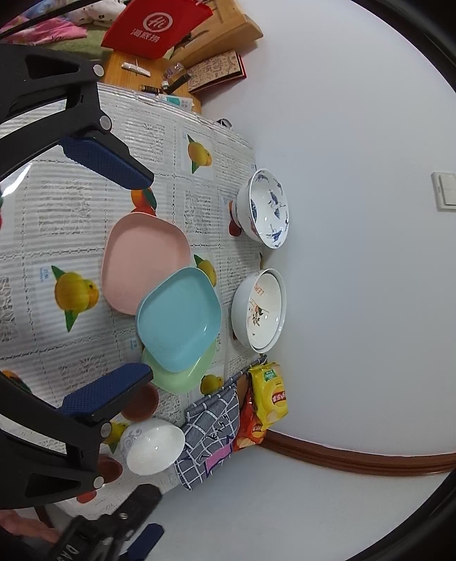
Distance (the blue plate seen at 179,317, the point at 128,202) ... 8 inches
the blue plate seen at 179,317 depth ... 13 inches
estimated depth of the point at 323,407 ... 20 inches
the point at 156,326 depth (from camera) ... 12 inches
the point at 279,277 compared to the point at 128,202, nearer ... The point at 128,202
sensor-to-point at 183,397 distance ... 15 inches
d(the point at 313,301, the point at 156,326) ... 16 inches
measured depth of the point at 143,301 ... 10 inches
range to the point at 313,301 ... 20 inches
